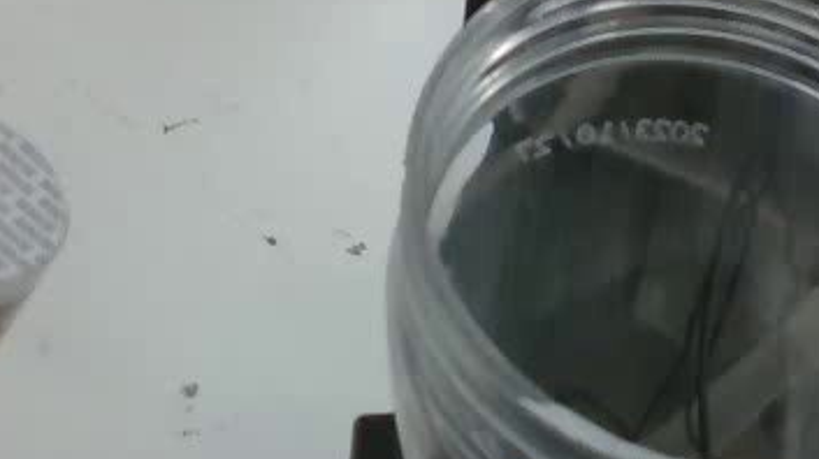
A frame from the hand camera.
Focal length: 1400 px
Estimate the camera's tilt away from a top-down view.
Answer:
51 degrees
